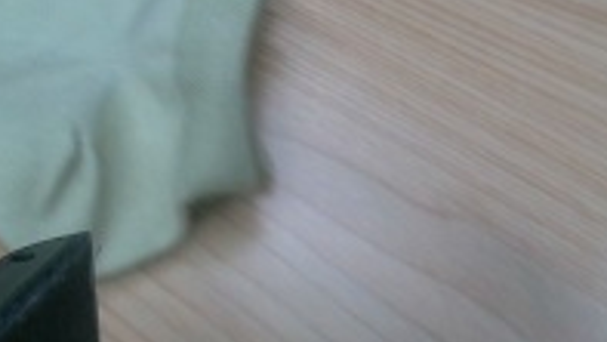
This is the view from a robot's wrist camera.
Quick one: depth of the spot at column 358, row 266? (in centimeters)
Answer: Roughly 15.9 cm.
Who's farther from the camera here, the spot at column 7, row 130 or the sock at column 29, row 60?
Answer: The sock at column 29, row 60.
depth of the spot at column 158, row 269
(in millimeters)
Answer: Roughly 158 mm.
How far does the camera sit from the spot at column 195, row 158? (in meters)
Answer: Roughly 0.156 m.
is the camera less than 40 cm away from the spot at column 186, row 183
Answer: Yep.
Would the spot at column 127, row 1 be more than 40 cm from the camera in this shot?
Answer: Nope.
